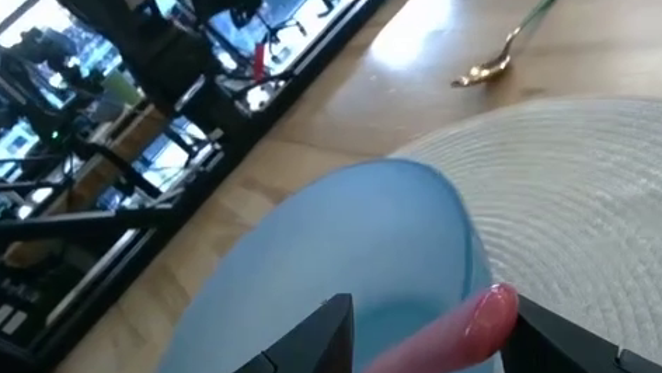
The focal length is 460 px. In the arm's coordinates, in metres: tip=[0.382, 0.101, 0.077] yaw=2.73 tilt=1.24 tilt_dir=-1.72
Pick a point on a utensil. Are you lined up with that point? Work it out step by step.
Utensil: pixel (492, 68)
Going straight down, the gripper lands at: (435, 317)
Offset right in the image ≈ 0.018 m
Offset up in the image ≈ 0.260 m
Image right, in the arm's axes = (cos(yaw), sin(yaw)) = (cos(2.73), sin(2.73)) = (-0.916, 0.400)
Image up, in the arm's axes = (-sin(yaw), cos(yaw)) = (-0.400, -0.916)
Move = offset right · image right + offset up · image up = 0.018 · (-0.916, 0.400) + 0.260 · (-0.400, -0.916) = (-0.120, -0.231) m
Goal = tip + move = (0.382, 0.101) + (-0.120, -0.231) = (0.262, -0.130) m
Distance to move = √((-0.120)² + (-0.231)²) = 0.260 m
Lined up (within 0.02 m)? 0.260 ≥ 0.02, so no
